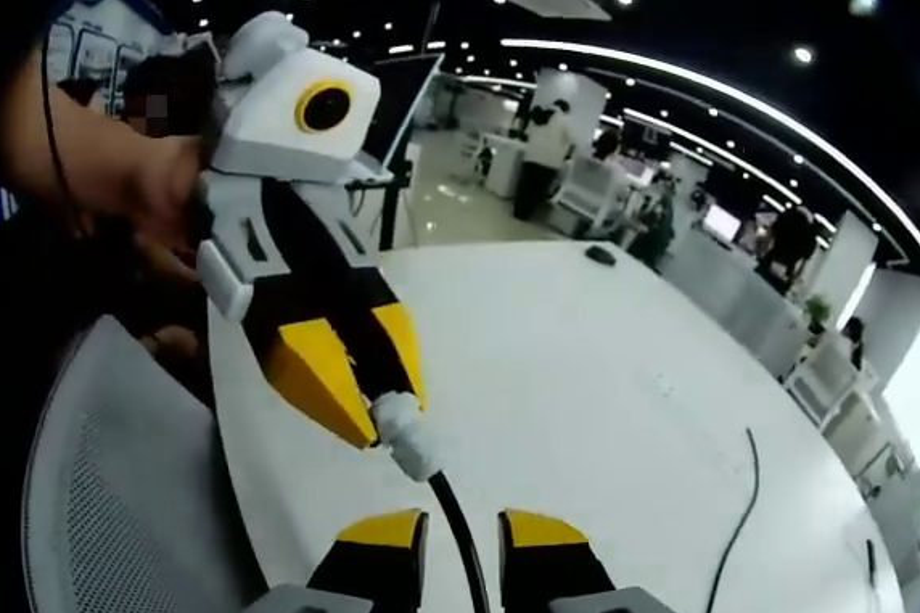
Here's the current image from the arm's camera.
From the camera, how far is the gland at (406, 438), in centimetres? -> 11.0 cm, roughly.
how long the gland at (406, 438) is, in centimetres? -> Around 3.3 cm long.
